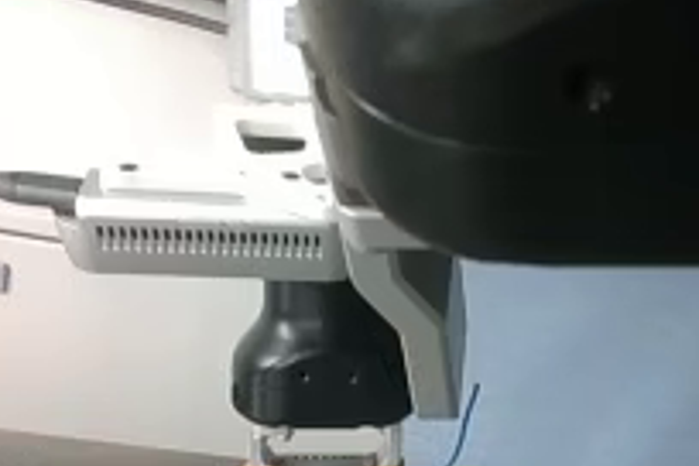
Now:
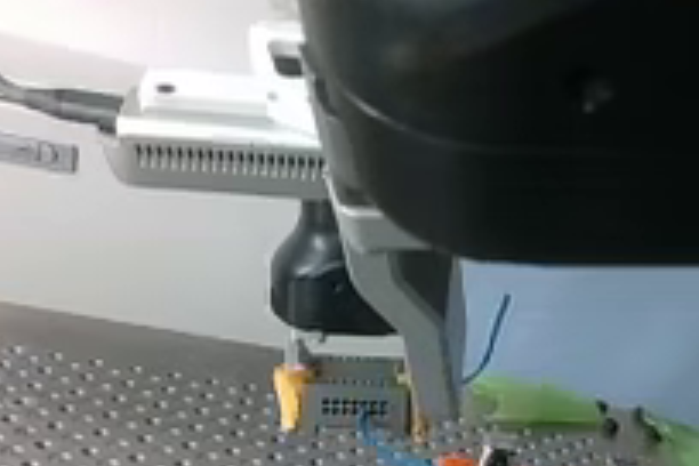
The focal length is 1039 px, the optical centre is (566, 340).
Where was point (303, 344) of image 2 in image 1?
[266, 442]
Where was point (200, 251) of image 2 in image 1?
[139, 368]
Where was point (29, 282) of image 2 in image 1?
out of view
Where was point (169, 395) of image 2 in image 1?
out of view
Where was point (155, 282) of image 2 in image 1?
[91, 402]
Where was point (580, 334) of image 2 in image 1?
[544, 430]
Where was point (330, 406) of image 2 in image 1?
out of view
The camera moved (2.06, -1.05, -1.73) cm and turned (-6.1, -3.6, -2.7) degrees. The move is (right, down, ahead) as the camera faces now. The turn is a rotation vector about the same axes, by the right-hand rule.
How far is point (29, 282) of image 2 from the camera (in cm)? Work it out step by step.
In image 1: out of view, so can't triangulate
Depth ≈ 103.0 cm
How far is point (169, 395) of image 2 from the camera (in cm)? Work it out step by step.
In image 1: out of view, so can't triangulate
Depth ≈ 55.2 cm
